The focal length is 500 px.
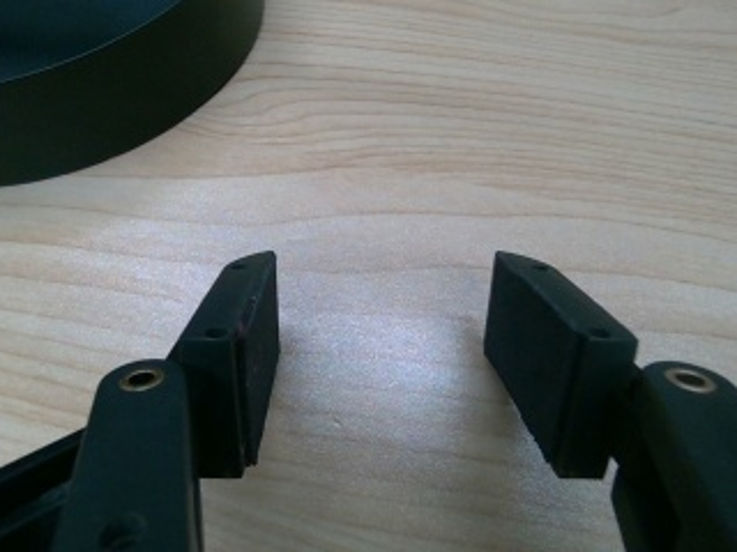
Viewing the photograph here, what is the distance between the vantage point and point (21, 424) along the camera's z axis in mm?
98

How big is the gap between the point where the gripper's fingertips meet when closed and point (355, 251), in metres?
0.017

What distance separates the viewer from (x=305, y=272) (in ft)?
0.388

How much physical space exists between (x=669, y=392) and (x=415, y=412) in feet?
0.167

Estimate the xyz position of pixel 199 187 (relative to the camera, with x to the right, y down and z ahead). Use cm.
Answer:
(-4.5, -2.3, 12.9)

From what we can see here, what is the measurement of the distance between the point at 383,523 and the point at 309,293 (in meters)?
0.050

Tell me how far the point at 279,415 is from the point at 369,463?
0.020 metres

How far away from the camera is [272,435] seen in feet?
0.328

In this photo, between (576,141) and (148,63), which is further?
(576,141)

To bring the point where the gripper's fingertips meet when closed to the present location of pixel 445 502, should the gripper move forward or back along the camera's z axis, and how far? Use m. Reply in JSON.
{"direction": "back", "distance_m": 0.017}

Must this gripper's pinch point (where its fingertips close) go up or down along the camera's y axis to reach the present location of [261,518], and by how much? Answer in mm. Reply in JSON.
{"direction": "down", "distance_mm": 39}

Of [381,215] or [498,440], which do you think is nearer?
[498,440]

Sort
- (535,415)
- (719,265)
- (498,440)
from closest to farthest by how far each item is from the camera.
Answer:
(535,415) < (498,440) < (719,265)

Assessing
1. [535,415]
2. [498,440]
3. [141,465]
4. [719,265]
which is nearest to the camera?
[141,465]

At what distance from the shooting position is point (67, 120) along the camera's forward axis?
4.60 inches

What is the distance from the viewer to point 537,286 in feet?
0.265

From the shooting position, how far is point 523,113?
14.8cm

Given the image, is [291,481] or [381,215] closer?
[291,481]

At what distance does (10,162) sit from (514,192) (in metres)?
0.129

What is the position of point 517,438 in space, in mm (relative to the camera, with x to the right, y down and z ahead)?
(30, 33, 102)

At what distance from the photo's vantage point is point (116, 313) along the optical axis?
11.1cm

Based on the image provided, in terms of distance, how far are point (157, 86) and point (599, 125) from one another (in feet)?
0.403

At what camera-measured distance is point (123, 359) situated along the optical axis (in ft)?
0.346

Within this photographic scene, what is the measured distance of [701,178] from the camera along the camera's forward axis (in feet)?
0.455

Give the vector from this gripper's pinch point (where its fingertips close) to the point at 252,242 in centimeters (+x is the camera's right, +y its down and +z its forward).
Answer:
(-3.1, -1.5, 0.9)

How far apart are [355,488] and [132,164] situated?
0.331ft

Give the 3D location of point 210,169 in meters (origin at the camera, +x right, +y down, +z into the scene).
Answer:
(-0.043, -0.029, 0.132)
